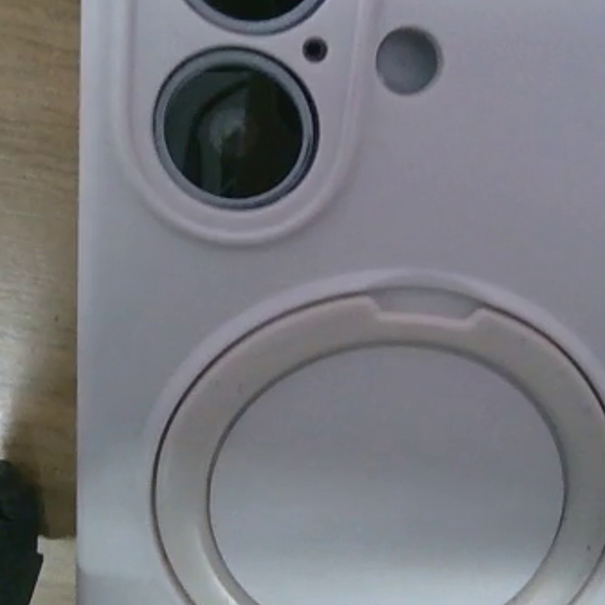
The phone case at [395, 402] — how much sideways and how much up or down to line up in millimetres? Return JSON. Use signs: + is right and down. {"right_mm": 3, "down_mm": -20}
